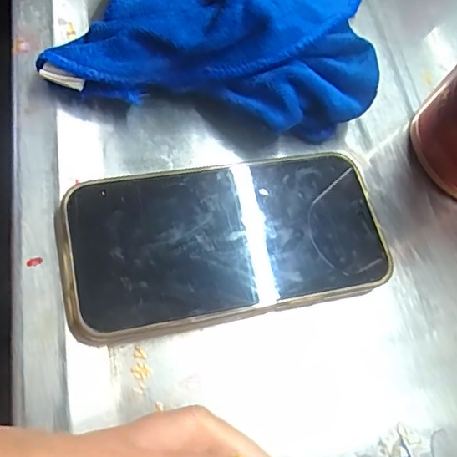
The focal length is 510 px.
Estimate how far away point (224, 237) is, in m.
0.251
